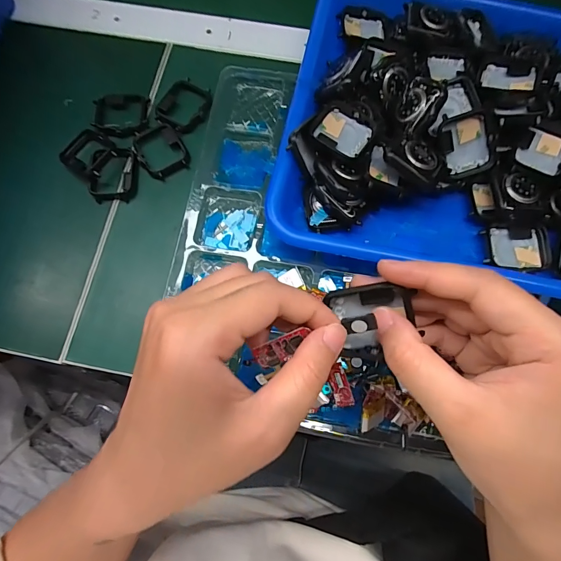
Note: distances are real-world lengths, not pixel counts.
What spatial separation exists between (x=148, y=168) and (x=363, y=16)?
225mm

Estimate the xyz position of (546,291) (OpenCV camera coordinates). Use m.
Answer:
(0.190, 0.008, 0.257)

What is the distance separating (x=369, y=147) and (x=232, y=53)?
18.4 cm

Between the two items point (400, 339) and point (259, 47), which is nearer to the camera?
point (400, 339)

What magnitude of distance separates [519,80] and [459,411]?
0.259 m

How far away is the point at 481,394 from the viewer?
144 mm

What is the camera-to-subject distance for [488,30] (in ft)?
0.986

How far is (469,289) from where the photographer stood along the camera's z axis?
14.7 centimetres

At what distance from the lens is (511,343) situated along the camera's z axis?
0.142m

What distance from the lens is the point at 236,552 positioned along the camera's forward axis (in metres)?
0.256

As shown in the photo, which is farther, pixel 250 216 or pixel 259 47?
pixel 259 47

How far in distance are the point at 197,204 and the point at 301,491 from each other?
0.990ft

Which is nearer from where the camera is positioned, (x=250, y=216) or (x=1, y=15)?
(x=250, y=216)

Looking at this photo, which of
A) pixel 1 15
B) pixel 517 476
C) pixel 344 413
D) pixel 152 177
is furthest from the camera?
pixel 1 15

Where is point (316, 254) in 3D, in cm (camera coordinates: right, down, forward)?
(2.6, -1.9, 26.6)

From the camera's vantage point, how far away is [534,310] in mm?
138

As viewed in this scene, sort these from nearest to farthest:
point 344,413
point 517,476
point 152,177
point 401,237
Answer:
point 517,476 < point 344,413 < point 401,237 < point 152,177

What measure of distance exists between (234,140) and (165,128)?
58 millimetres

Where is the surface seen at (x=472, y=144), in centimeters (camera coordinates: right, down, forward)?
(14.0, -9.9, 26.6)

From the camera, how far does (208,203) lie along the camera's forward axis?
0.943 ft

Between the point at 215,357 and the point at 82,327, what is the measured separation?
18.7cm

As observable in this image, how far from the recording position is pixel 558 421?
13.5 cm

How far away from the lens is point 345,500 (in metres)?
0.365
